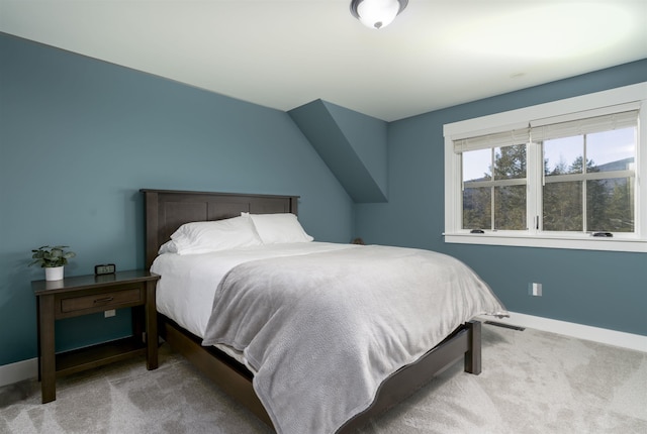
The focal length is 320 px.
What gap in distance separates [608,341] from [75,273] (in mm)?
4336

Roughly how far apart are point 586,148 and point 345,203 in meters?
2.75

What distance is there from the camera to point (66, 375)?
7.27 feet

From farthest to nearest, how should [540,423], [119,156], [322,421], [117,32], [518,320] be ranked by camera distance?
[518,320] → [119,156] → [117,32] → [540,423] → [322,421]

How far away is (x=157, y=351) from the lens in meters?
2.33

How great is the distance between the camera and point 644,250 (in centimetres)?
261

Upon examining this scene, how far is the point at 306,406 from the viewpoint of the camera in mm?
1261

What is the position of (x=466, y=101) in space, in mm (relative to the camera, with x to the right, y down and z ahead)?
(1579, -1278, 3588)

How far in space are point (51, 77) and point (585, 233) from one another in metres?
4.61

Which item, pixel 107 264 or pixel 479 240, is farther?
pixel 479 240

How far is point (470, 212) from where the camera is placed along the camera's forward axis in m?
3.81

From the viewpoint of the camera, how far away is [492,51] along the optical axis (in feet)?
8.14

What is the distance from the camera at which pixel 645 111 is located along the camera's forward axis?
2627 millimetres

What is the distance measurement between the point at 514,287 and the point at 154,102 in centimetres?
389

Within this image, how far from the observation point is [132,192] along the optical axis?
275 cm

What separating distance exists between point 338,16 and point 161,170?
1976mm

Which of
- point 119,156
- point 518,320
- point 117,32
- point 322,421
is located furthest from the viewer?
point 518,320

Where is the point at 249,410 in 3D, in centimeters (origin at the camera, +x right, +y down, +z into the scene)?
(-39, 103, 172)

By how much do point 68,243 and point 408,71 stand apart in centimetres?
304

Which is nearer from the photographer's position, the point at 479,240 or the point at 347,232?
the point at 479,240

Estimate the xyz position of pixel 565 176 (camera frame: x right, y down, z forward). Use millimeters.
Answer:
(2320, -392, 3113)

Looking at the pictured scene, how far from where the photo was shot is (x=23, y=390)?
6.78 feet
